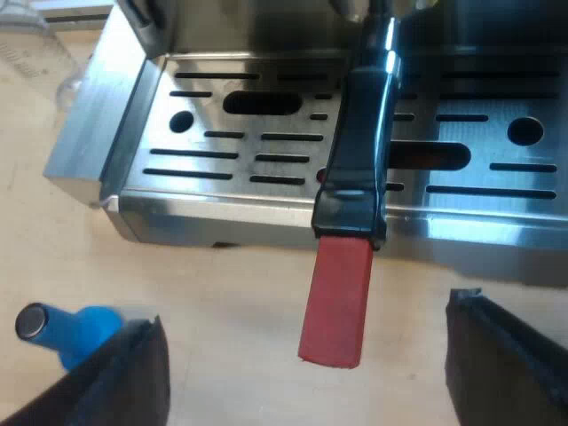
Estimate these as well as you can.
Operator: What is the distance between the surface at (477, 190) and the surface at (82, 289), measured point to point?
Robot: 0.292 metres
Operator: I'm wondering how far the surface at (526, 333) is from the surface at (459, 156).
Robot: 0.242 metres
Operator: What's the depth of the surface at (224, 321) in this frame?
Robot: 0.371 metres
